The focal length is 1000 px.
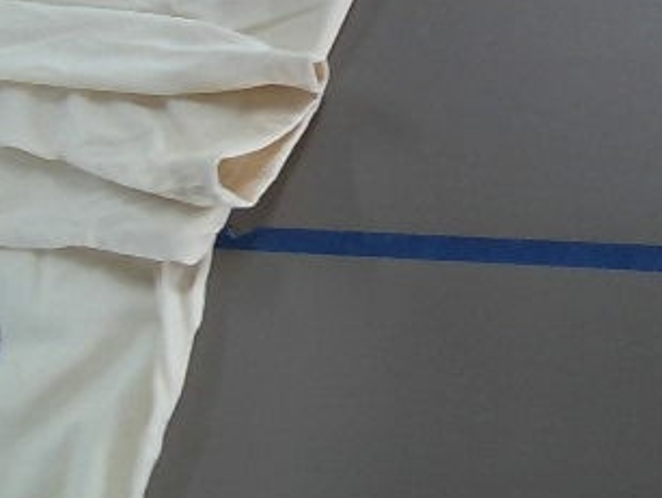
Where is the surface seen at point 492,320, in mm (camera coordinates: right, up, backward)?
(61, -27, -378)

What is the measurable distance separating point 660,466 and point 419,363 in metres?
0.095

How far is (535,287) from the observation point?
0.376m

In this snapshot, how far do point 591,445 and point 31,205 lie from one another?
24.6 cm

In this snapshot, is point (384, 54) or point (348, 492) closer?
point (348, 492)

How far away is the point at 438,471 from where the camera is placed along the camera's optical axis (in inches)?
14.71

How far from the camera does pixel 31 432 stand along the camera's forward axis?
0.409 metres

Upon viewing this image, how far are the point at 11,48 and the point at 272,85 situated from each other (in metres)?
0.125

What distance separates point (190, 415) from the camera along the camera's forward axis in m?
0.402

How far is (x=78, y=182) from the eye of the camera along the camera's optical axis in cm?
42.5

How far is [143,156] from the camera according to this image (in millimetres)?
410

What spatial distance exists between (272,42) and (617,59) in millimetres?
142

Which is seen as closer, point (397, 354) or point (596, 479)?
point (596, 479)

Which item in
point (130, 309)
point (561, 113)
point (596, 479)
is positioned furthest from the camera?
point (130, 309)

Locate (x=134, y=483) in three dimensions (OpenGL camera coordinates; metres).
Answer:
(-0.073, -0.087, -0.394)

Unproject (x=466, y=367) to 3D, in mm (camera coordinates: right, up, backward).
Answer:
(51, -44, -377)

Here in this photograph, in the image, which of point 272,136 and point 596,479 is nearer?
point 596,479

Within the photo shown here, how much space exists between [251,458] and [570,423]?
4.75 inches

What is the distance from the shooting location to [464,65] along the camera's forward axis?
0.398m

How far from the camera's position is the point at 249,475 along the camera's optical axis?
0.391 metres

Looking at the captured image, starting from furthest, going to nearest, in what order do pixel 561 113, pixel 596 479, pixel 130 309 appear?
pixel 130 309 → pixel 561 113 → pixel 596 479

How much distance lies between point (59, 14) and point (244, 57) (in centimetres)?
9.5

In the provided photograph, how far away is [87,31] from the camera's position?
1.441 feet
